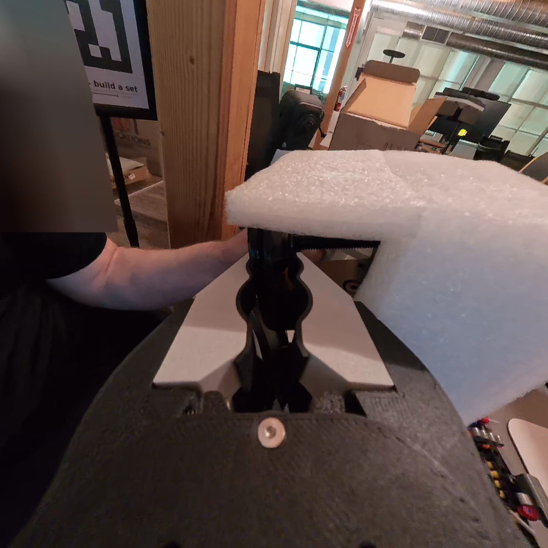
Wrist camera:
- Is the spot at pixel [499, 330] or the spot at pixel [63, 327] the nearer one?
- The spot at pixel [499, 330].
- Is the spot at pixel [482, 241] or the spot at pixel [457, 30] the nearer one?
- The spot at pixel [482, 241].
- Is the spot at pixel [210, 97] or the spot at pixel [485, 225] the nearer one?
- The spot at pixel [485, 225].
